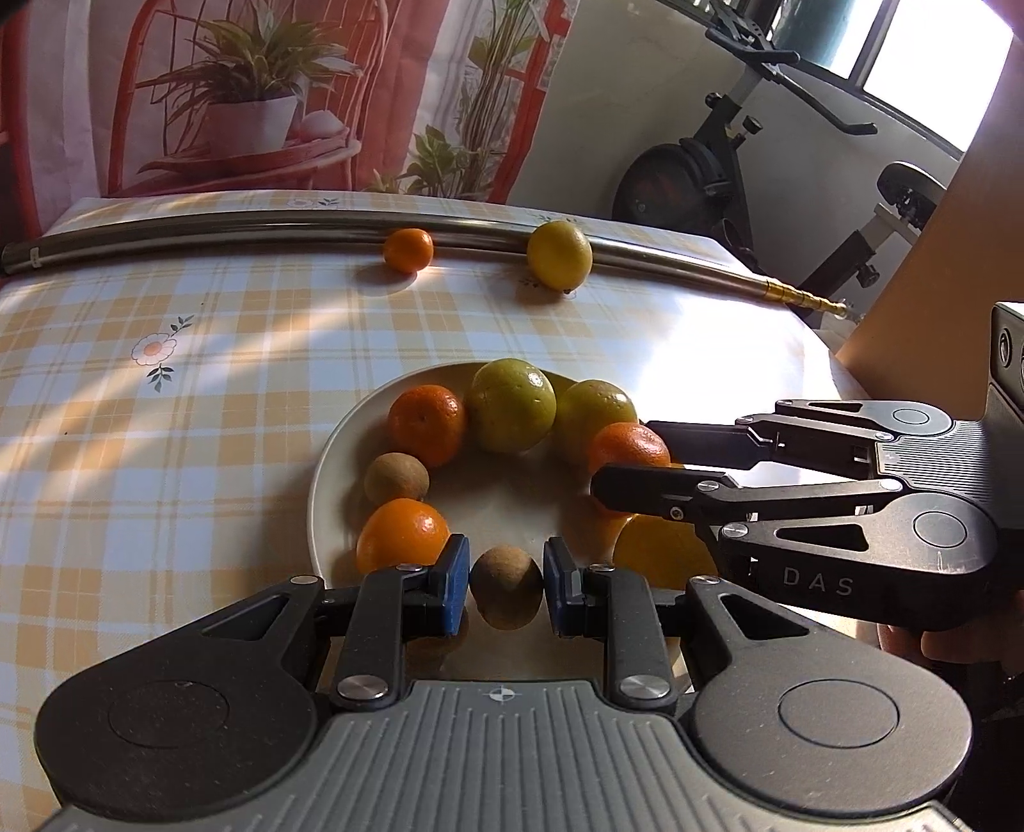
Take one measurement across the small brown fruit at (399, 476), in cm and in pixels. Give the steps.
Real size ≈ 2.8 cm
Edges: (363, 481), (427, 473)
Size in pixels = √((427 − 363)² + (481 − 473)²) = 64 px
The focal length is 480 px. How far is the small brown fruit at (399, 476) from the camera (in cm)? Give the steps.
Distance from the camera = focal length × real size / size in pixels = 480 × 2.8 / 64 = 21.0 cm
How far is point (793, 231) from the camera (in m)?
1.113
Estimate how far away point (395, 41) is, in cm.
54.9
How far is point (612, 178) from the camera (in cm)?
144.7
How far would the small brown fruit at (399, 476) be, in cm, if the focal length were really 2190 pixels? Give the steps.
Distance from the camera = focal length × real size / size in pixels = 2190 × 2.8 / 64 = 95.8 cm
